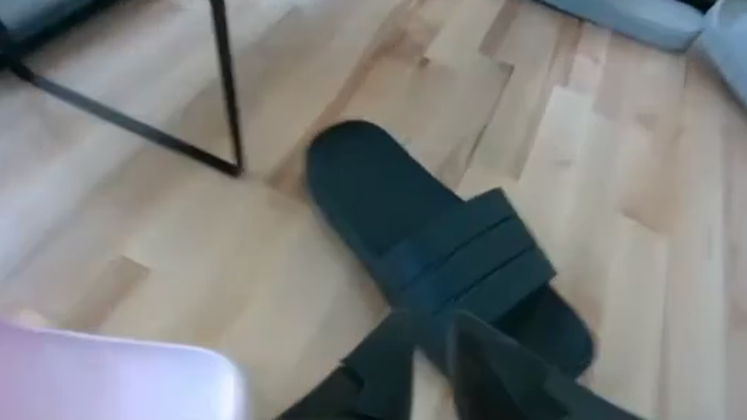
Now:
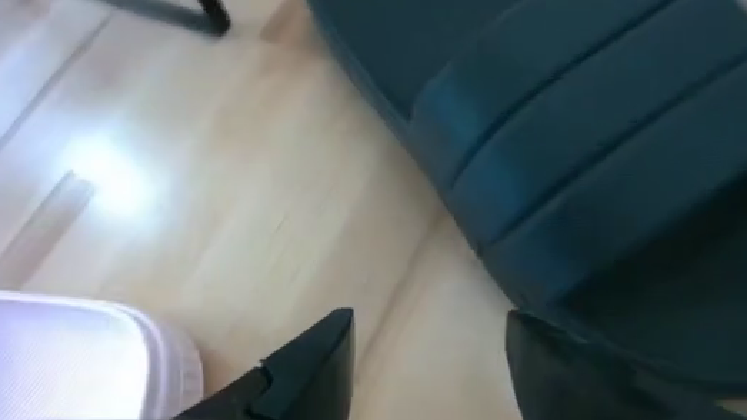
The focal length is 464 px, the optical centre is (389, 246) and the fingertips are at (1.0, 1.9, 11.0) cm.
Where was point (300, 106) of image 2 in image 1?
[294, 234]
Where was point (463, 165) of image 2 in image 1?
[408, 284]
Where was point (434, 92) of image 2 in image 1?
[399, 250]
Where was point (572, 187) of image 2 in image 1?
[462, 292]
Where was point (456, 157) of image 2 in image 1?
[405, 281]
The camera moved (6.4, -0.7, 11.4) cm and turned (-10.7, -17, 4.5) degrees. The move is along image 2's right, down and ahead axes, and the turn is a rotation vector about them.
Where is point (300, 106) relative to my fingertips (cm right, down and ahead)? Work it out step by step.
In image 1: (294, 234)
Lens distortion: small
Corrected for the turn = (294, 234) rotated by (10.7, 17, -4.5) degrees = (429, 148)
Disparity in x = 429 - 300 = 129 px
Pixels from centre = 429 - 389 = 40 px
Depth = (focal length · move right - pixels from centre · move ahead) / disparity = (464 · 6.4 - 40 · 11.4) / 129 = (2969.6 - 456) / 129 = 2513.6 / 129 = 19.5 cm
Right of the camera = (x - centre x) · depth / focal length = (300 - 389) · 19.5 / 464 = -3.7 cm
Down from the camera = (y - centre y) · depth / focal length = (106 - 246) · 19.5 / 464 = -5.9 cm
Offset = (right, down, depth) - fingertips = (-3.7, -5.9, 19.5) - (1.0, 1.9, 11.0) = (-4.7, -7.8, 8.5) cm
Is that point where the fingertips would close? no
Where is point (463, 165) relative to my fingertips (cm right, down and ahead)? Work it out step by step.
In image 1: (408, 284)
Lens distortion: small
Corrected for the turn = (408, 284) rotated by (10.7, 17, -4.5) degrees = (552, 189)
Disparity in x = 552 - 463 = 89 px
Pixels from centre = 552 - 389 = 163 px
Depth = (focal length · move right - pixels from centre · move ahead) / disparity = (464 · 6.4 - 163 · 11.4) / 89 = (2969.6 - 1858.2) / 89 = 1111.4 / 89 = 12.5 cm
Right of the camera = (x - centre x) · depth / focal length = (463 - 389) · 12.5 / 464 = 2.0 cm
Down from the camera = (y - centre y) · depth / focal length = (165 - 246) · 12.5 / 464 = -2.2 cm
Offset = (right, down, depth) - fingertips = (2.0, -2.2, 12.5) - (1.0, 1.9, 11.0) = (1.0, -4.1, 1.5) cm
Is that point where the fingertips would close? no
